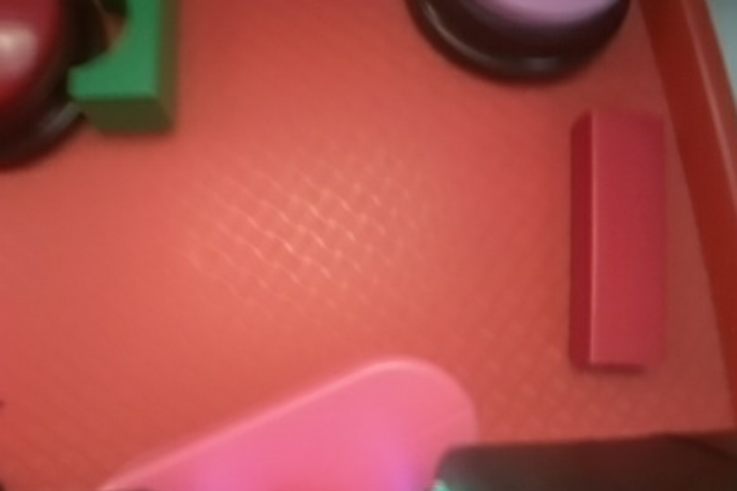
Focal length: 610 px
- Moving the red bar toward the red plastic tray near x=353, y=201: is that a move to the left or to the right in this view?
- left
- With fingers that open to 0.5 in, is the red bar too wide for the gripper to close around it?
- yes
